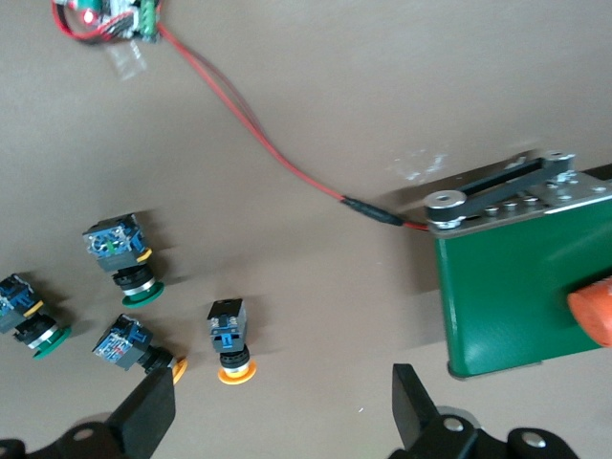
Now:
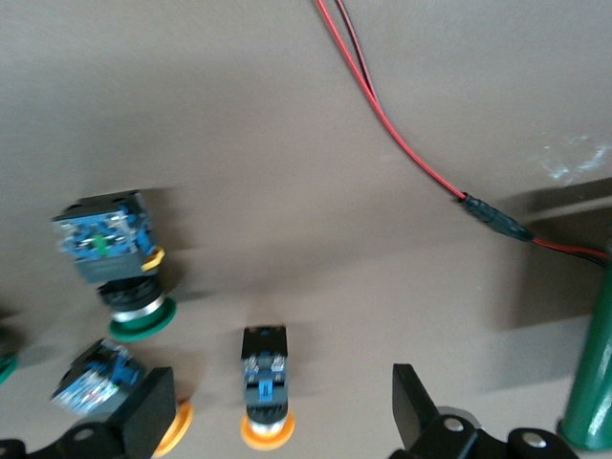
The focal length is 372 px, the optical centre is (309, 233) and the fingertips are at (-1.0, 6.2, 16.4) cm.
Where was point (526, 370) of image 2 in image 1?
[440, 328]
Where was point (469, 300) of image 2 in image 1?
[374, 273]
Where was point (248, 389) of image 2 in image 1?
[215, 341]
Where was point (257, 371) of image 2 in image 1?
[219, 327]
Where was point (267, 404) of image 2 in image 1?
[229, 351]
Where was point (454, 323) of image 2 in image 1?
[368, 291]
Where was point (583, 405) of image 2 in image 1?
[454, 345]
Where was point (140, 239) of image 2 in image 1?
[134, 243]
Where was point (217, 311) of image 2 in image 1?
[194, 290]
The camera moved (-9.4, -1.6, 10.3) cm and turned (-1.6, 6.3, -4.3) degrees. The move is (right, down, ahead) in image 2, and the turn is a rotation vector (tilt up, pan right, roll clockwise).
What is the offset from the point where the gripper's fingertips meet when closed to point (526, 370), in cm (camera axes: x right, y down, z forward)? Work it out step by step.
Same point in image 1: (440, 328)
Lens distortion: small
Corrected for the turn = (440, 328) rotated by (1.6, -6.3, 4.3) degrees = (388, 322)
Shift in x = 388 - 526 = -138 px
Pixels from centre = 388 - 309 = 79 px
Depth = (focal length × move right - pixels from centre × move ahead) / shift = (372 × (-9.4) - 79 × 10.3) / (-138) = (-3496.8 - 813.7) / (-138) = -4310.5 / (-138) = 31.2 cm
Right of the camera ≈ 18.5 cm
Down from the camera ≈ 11.6 cm
Offset = (right, down, depth) - fingertips = (18.5, 11.6, 31.2) - (-1.0, 6.2, 16.4) = (19.5, 5.4, 14.8) cm
Between the fingers? no
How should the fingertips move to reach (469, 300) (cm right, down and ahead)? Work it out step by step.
Same point in image 1: (374, 273)
Lens distortion: small
Corrected for the turn = (374, 273) rotated by (1.6, -6.3, 4.3) degrees = (330, 265)
Shift in x = 330 - 469 = -139 px
Pixels from centre = 330 - 309 = 21 px
Depth = (focal length × move right - pixels from centre × move ahead) / shift = (372 × (-9.4) - 21 × 10.3) / (-139) = (-3496.8 - 216.3) / (-139) = -3713.1 / (-139) = 26.7 cm
Right of the camera = (x - centre x) × depth / focal length = (469 - 309) × 26.7 / 372 = 11.5 cm
Down from the camera = (y - centre y) × depth / focal length = (300 - 233) × 26.7 / 372 = 4.8 cm
Offset = (right, down, depth) - fingertips = (11.5, 4.8, 26.7) - (-1.0, 6.2, 16.4) = (12.5, -1.4, 10.3) cm
Between the fingers? no
